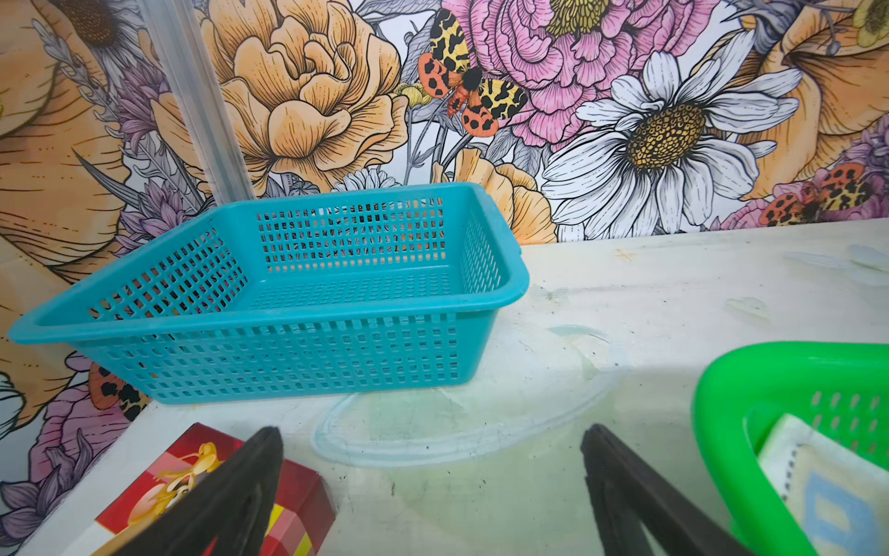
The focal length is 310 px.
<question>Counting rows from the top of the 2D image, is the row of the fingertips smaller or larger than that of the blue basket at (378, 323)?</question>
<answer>The row number is larger for the fingertips.</answer>
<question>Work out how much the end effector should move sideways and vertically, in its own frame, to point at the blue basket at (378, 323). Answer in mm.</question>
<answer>You'd move 34 millimetres to the left and 34 millimetres down.</answer>
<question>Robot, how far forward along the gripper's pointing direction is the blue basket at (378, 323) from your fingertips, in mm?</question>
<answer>Approx. 106 millimetres.</answer>
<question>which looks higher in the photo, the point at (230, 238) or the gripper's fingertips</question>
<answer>In the photo, the point at (230, 238) appears higher than the gripper's fingertips.</answer>
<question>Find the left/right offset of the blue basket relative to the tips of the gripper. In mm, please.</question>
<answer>Looks like 34 millimetres to the left.</answer>
